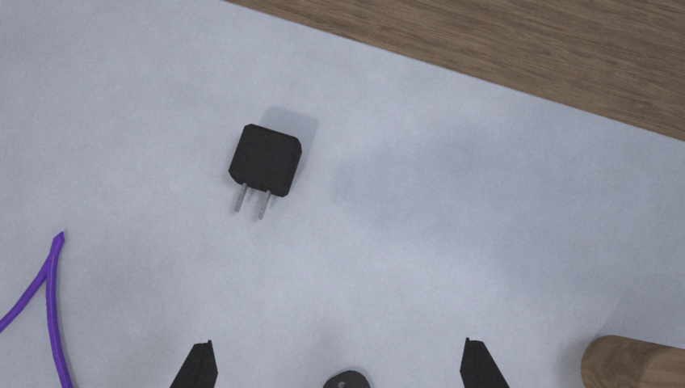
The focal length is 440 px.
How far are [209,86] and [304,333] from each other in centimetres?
14.6

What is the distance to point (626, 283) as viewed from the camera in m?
0.241

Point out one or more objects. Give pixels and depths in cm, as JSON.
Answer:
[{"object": "charger", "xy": [265, 163], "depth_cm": 21.7}, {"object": "cylinder", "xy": [632, 364], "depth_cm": 19.8}]

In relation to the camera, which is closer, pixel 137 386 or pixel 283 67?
pixel 137 386

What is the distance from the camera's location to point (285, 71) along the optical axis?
0.253m

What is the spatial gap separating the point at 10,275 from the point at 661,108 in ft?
5.046

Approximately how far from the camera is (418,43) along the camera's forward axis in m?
1.263

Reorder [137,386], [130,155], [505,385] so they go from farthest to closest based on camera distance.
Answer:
[130,155], [137,386], [505,385]

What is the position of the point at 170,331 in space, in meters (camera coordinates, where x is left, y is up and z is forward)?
(0.088, -0.070, 0.224)

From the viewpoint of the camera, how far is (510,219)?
244mm

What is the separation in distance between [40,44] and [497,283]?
288 mm

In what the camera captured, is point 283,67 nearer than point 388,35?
Yes

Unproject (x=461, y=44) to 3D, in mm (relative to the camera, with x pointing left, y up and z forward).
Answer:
(-345, 434, 1270)

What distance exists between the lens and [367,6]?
50.22 inches

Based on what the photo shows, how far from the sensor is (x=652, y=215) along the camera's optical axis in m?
0.249

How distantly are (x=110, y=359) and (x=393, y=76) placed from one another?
21.4 cm

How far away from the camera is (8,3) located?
0.825 ft

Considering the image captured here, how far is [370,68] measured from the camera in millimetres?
256
